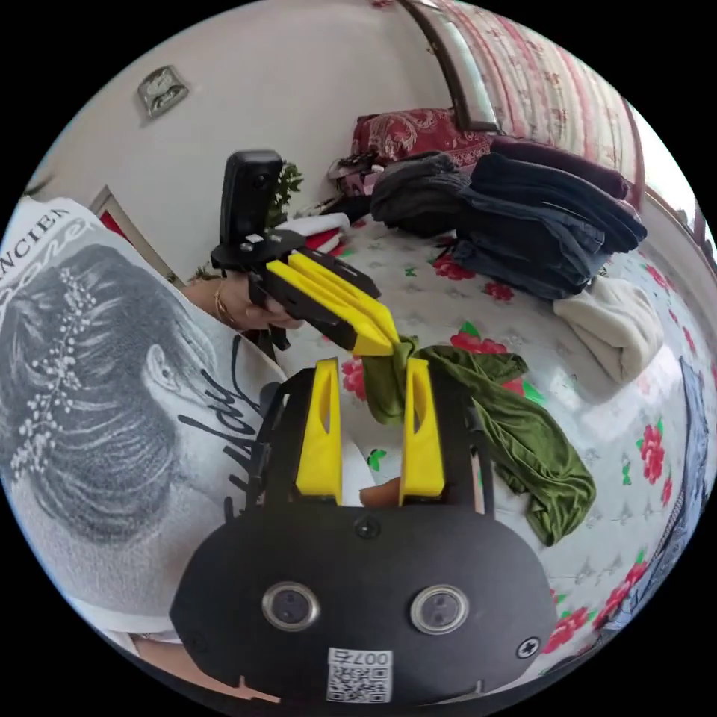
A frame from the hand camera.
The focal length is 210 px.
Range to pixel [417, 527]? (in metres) 0.043
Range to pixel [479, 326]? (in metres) 0.482
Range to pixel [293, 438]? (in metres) 0.075
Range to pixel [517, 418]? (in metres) 0.324
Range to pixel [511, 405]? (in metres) 0.337
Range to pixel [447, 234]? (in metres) 0.752
